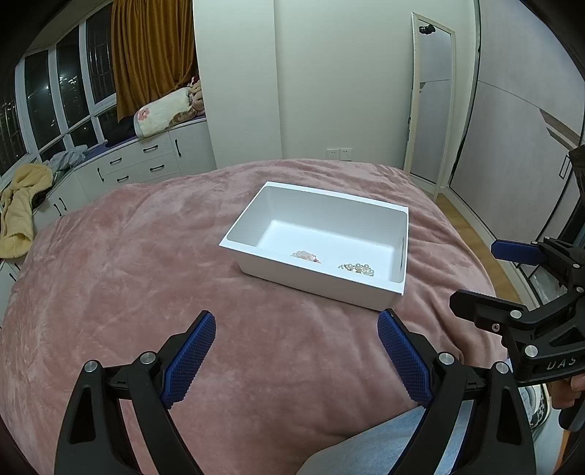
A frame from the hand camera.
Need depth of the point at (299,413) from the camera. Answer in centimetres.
25 cm.

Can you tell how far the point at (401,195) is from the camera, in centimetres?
51 cm.

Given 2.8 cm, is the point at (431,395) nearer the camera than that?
No.

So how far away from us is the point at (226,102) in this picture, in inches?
36 in.

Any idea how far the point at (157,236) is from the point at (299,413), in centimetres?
49 cm.

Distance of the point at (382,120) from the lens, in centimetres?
116 cm.

